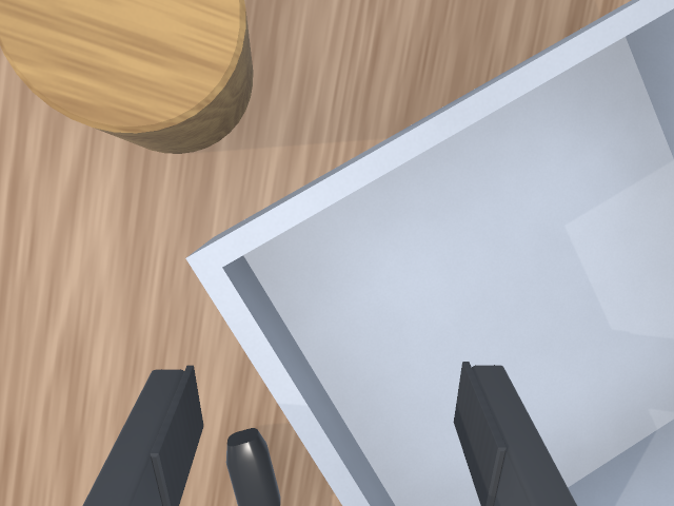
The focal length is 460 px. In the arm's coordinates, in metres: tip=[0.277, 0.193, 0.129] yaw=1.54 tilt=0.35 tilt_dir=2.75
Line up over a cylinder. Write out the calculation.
Cylinder: pixel (136, 65)
Going straight down, the gripper lands at: (314, 345)
Error right in the picture ≈ -0.039 m
Error up in the picture ≈ 0.077 m
Picture right, in the arm's axes = (cos(yaw), sin(yaw)) = (cos(1.54), sin(1.54)) = (0.031, 1.000)
Picture up, in the arm's axes = (-sin(yaw), cos(yaw)) = (-1.000, 0.031)
Move = error right × picture right + error up × picture up = -0.039 × (0.031, 1.000) + 0.077 × (-1.000, 0.031) = (-0.078, -0.037) m
New position = tip + move = (0.277, 0.193) + (-0.078, -0.037) = (0.199, 0.156) m
Length of the move = √((-0.078)² + (-0.037)²) = 0.086 m
Lined up already (within 0.02 m)? 0.086 ≥ 0.02, so no
